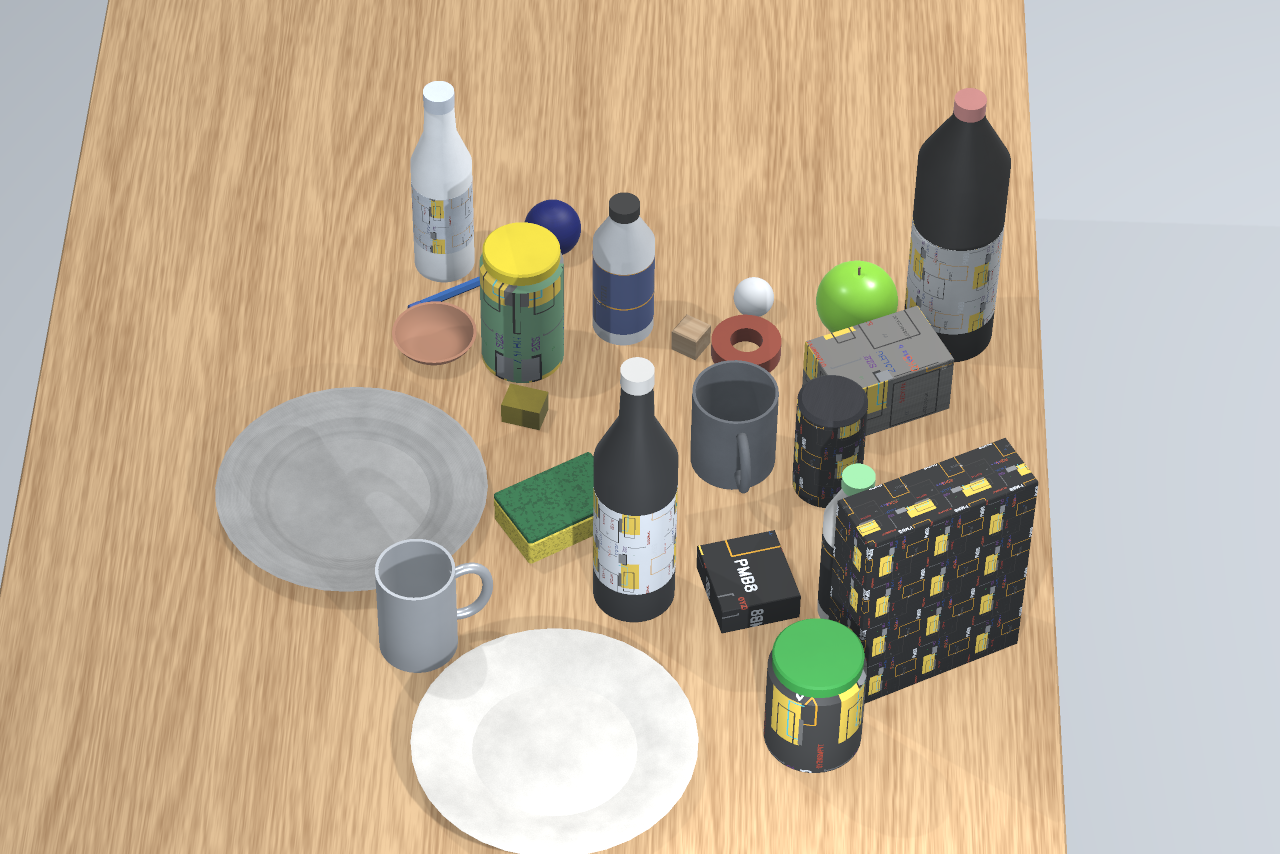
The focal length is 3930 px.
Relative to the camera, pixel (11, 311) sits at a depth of 15.5 feet.
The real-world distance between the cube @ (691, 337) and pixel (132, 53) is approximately 2.4 feet.
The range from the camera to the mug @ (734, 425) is 12.0 feet.
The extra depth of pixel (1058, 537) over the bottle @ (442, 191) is 2.2 feet.
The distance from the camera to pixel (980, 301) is 12.4 feet.
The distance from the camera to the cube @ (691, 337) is 12.6 feet.
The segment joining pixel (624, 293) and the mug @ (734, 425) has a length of 0.7 feet.
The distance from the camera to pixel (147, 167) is 13.2 feet.
